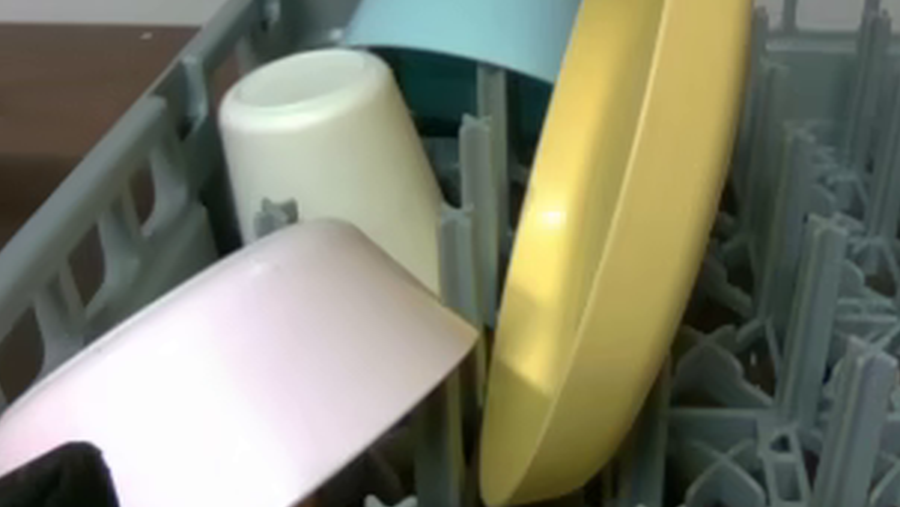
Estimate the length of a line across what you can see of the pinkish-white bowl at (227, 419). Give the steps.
Real size ~ 5.0 cm
Edges: (146, 307), (298, 503)
Size in the image = sqrt((298 - 146)**2 + (503 - 307)**2) = 248 px
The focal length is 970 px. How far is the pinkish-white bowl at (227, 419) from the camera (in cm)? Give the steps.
Depth = focal length * real size / size in the image = 970 * 5.0 / 248 = 19.6 cm
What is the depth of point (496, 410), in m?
0.307
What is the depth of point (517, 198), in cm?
36.2
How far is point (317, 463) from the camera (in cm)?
18.7
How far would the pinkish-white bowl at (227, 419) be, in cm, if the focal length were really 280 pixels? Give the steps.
Depth = focal length * real size / size in the image = 280 * 5.0 / 248 = 5.6 cm
